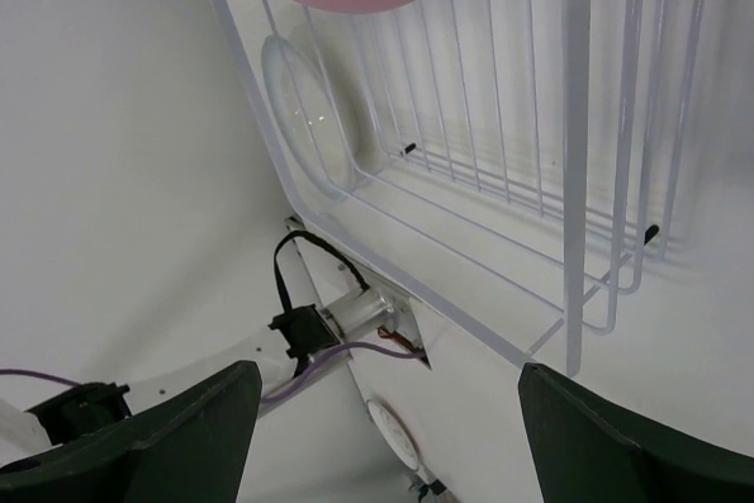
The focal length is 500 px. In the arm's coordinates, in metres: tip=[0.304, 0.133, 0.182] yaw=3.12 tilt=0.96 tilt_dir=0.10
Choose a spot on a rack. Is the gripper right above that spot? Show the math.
Rack: pixel (516, 109)
Spot straight below the gripper: (753, 137)
Offset right in the image: about -0.132 m
Offset up in the image: about -0.058 m, ignoring height (the point only appears above the landing spot because of the viewpoint)
Image right, in the arm's axes = (cos(yaw), sin(yaw)) = (cos(3.12), sin(3.12)) = (-1.000, 0.022)
Image up, in the arm's axes = (-sin(yaw), cos(yaw)) = (-0.022, -1.000)
Move = offset right * image right + offset up * image up = -0.132 * (-1.000, 0.022) + (-0.058) * (-0.022, -1.000) = (0.133, 0.055) m
Goal = tip + move = (0.304, 0.133) + (0.133, 0.055) = (0.437, 0.188) m
Length of the move = sqrt(0.133^2 + 0.055^2) = 0.144 m
Lined up (within 0.02 m)? 0.144 >= 0.02, so no
